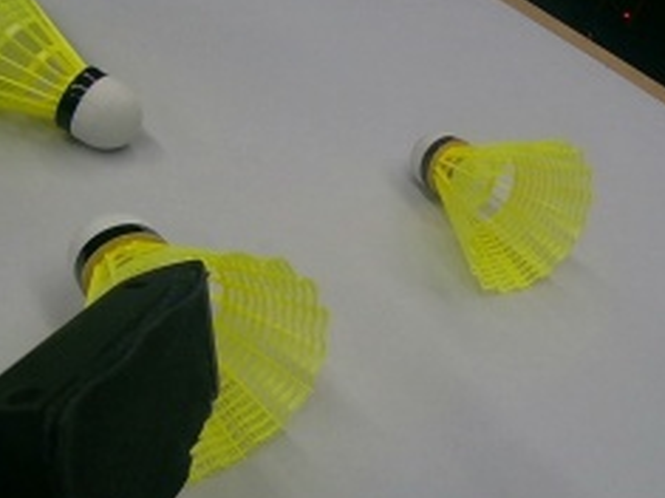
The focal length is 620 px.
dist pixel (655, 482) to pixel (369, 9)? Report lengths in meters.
Roughly 0.354 meters.
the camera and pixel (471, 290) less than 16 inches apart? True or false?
True.
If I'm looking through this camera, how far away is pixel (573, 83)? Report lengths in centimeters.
Roughly 41.8 centimeters.
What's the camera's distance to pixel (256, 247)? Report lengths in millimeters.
Roughly 235 millimeters.
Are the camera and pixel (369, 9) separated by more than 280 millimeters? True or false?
True.
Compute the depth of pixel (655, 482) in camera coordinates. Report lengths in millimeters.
Roughly 189 millimeters.
